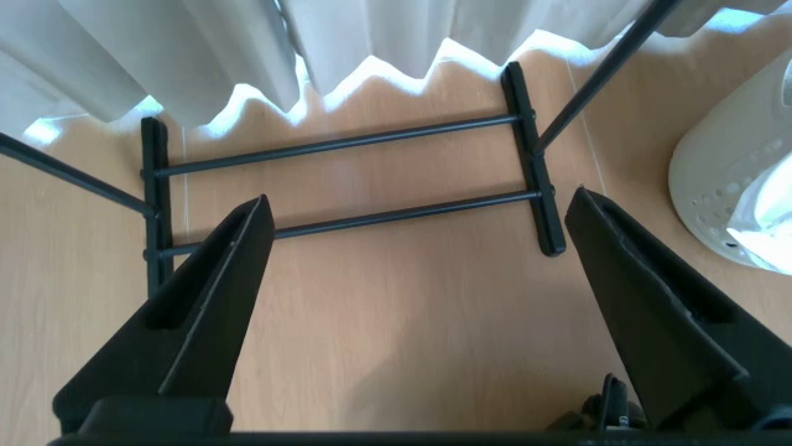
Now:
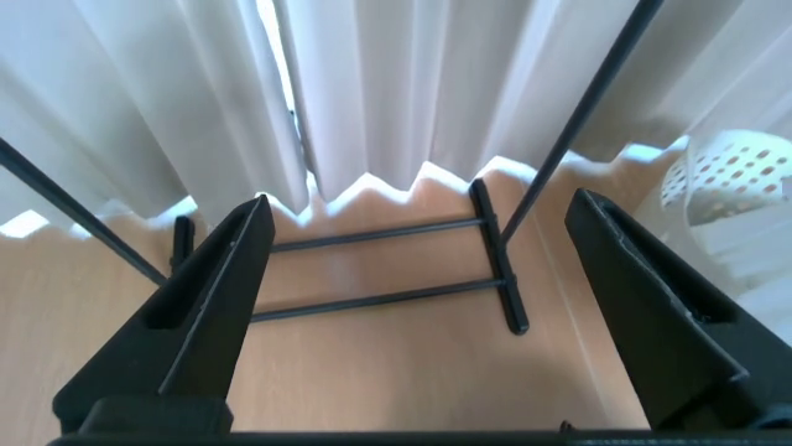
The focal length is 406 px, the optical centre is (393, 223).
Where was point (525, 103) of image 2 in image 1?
out of view
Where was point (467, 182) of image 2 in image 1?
[498, 66]
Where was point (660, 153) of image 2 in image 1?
[759, 18]
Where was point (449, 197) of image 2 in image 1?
[475, 86]
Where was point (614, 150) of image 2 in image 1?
[697, 20]
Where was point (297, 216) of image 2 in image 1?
[287, 113]
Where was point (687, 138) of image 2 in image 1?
out of view
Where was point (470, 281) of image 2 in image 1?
[499, 194]
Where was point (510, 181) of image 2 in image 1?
[554, 64]
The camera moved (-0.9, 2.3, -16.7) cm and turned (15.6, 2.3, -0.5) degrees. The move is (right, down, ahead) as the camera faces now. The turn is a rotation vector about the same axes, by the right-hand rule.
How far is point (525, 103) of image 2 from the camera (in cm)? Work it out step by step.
Same point in image 1: out of view, so can't triangulate
Depth ≈ 94.0 cm
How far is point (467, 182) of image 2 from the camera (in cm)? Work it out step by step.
Same point in image 1: (498, 66)
Lens distortion: small
With the camera's turn undone = (498, 66) rotated by (-15.6, -2.3, 0.5) degrees = (476, 185)
Shift in x = 476 - 467 = 9 px, too small to triangulate
Depth ≈ 108.1 cm
